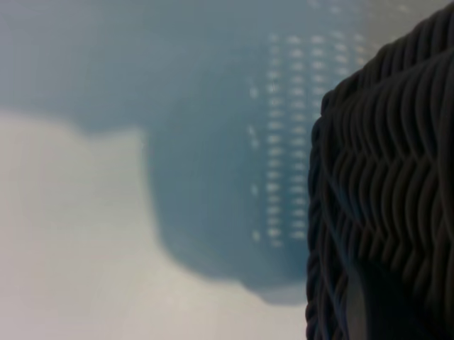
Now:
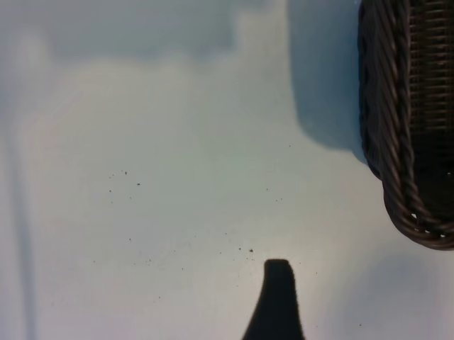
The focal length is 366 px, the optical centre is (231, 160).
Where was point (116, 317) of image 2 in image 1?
out of view
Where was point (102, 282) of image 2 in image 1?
out of view
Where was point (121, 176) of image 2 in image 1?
out of view
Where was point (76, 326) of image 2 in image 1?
out of view
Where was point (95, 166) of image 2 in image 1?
out of view
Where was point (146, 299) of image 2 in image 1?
out of view
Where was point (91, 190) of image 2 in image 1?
out of view
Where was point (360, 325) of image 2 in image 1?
out of view
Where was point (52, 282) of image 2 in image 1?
out of view
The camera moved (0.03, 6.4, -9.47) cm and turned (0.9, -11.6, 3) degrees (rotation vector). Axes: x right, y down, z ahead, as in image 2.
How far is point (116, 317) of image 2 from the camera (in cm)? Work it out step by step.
Same point in image 1: out of view, so can't triangulate
Depth: about 32.7 cm
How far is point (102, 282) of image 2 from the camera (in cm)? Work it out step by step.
Same point in image 1: out of view, so can't triangulate
Depth: about 32.3 cm
